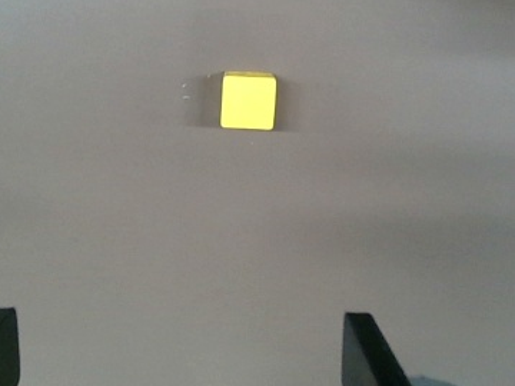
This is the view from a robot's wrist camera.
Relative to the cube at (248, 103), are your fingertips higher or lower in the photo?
lower
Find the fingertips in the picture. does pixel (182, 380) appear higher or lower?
lower
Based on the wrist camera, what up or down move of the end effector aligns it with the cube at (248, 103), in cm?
3.9 cm up
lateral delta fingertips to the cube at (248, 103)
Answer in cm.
3.8 cm to the right
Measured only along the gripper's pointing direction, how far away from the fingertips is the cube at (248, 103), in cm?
35.0 cm
